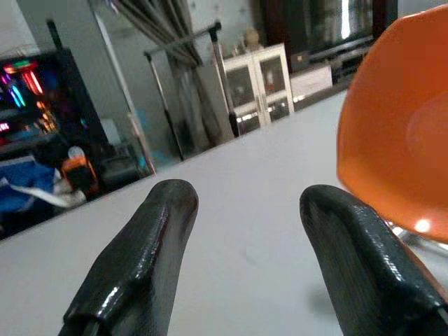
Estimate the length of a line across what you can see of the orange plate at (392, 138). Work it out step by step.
Real size ≈ 15.8 cm
Opposite edges: (392, 24), (392, 220)
Size in pixels = 220 - 24 = 196 px
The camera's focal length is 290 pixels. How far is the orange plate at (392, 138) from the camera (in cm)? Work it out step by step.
Depth = focal length · real size / size in pixels = 290 · 15.8 / 196 = 23.4 cm
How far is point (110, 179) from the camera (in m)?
0.74
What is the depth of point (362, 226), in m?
0.07
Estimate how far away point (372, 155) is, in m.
0.25
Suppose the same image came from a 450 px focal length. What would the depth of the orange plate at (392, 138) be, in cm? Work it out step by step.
Depth = focal length · real size / size in pixels = 450 · 15.8 / 196 = 36.3 cm
